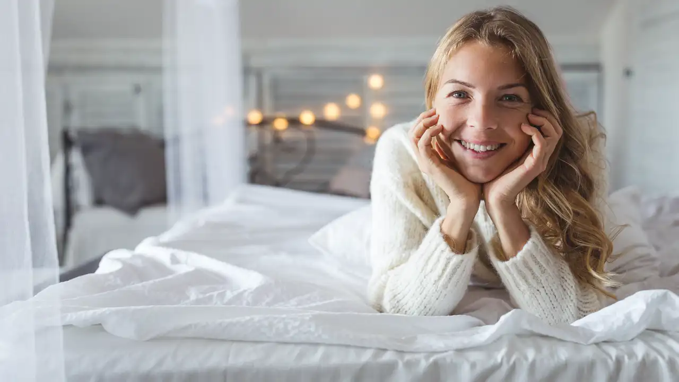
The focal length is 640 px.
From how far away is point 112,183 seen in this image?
344cm

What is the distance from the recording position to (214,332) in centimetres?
90

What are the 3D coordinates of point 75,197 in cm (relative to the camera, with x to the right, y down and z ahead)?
(-144, 3, 351)

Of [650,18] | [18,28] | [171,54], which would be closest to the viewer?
[18,28]

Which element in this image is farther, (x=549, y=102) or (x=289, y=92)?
(x=289, y=92)

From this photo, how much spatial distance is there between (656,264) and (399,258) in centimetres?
54

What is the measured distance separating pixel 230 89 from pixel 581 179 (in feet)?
5.84

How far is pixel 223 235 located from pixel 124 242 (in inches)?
71.2

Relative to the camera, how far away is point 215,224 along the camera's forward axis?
6.12 ft

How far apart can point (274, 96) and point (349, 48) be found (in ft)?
1.87

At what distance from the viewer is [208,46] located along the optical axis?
2516 mm

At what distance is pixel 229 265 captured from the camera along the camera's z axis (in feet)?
4.19

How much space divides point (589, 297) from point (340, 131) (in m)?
3.01

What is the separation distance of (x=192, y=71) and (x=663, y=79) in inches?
101

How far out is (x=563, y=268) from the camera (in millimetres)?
1075

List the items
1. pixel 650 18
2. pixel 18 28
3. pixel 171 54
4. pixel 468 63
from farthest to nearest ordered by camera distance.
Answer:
pixel 650 18 → pixel 171 54 → pixel 468 63 → pixel 18 28

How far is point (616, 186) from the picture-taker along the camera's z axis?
4.06 meters

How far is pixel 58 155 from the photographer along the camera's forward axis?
3.92 m

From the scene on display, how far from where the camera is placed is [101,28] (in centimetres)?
397

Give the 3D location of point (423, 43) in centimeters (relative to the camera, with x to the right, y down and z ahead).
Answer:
(53, -93, 407)

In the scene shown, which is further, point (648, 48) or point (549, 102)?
point (648, 48)

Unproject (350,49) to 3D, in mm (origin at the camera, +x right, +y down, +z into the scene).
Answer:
(69, -902, 4094)

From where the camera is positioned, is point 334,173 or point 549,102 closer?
point 549,102
